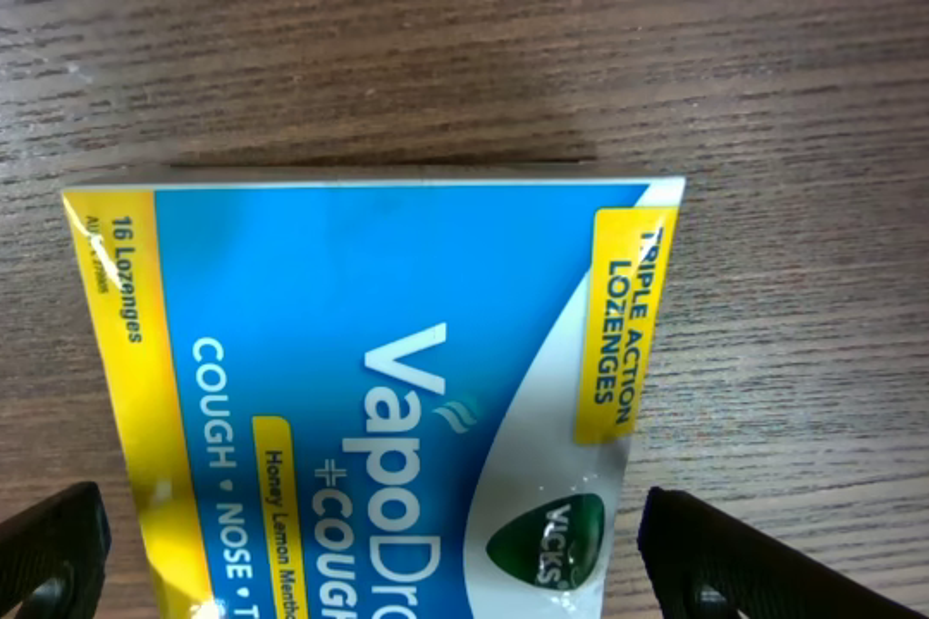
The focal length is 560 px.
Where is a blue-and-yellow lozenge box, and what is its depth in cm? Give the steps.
Location: (379, 432)
Edges: (112, 396), (641, 390)
Size in the image = √((641 − 112)² + (396 − 390)²) = 529 px
Real size ≈ 7.5 cm
Distance = focal length × real size / size in the image = 560 × 7.5 / 529 = 7.9 cm
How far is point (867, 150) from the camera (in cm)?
9.6
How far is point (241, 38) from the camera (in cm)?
8.9
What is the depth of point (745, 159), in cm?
9.7
